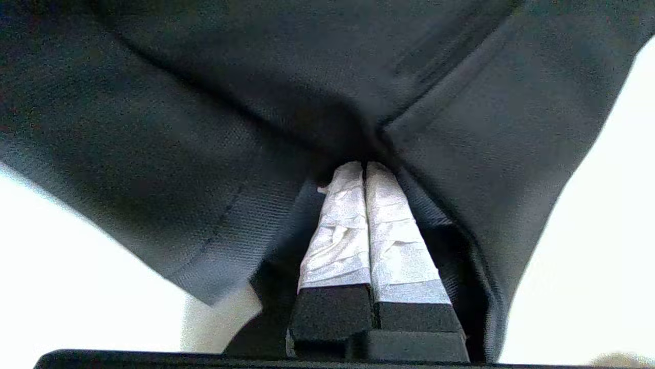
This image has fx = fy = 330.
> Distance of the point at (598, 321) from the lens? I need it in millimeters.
about 264 mm
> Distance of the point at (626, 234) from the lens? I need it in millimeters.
about 292 mm
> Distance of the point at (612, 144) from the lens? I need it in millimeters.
about 294 mm
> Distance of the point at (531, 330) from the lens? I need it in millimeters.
about 233 mm
